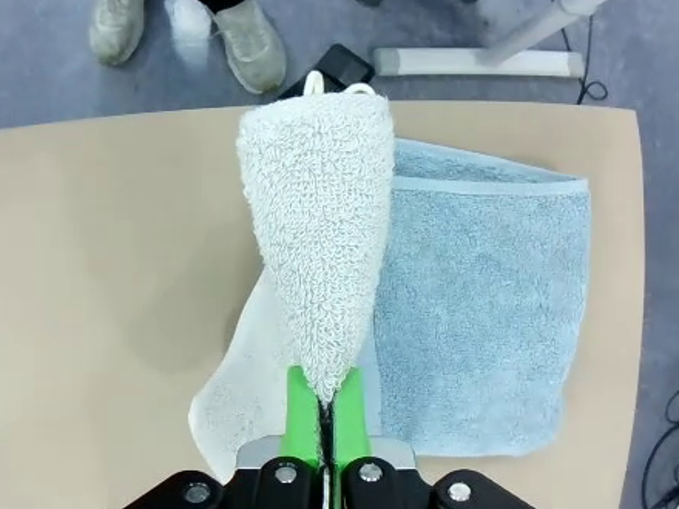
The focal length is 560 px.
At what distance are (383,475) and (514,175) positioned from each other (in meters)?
0.27

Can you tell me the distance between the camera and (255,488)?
113 mm

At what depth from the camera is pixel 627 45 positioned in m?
1.28

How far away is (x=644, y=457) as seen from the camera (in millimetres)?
1392

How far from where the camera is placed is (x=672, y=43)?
1293 millimetres

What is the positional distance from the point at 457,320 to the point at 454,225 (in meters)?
0.06

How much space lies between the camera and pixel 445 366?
0.33 metres

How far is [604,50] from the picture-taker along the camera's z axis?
4.169 ft

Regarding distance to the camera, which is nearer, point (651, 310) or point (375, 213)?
point (375, 213)

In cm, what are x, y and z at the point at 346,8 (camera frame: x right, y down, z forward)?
(2.1, -56.3, 119.8)

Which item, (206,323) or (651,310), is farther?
(651,310)

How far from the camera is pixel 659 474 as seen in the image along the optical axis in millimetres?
1405

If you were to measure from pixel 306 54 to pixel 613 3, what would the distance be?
83.8cm

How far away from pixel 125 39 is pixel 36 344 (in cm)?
94.7

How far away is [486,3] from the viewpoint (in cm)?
123.2

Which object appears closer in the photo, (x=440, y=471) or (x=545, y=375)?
(x=545, y=375)

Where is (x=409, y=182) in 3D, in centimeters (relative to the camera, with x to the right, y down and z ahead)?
(4.2, -4.2, 32.7)

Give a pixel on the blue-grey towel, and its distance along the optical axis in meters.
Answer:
[483, 303], 0.333 meters
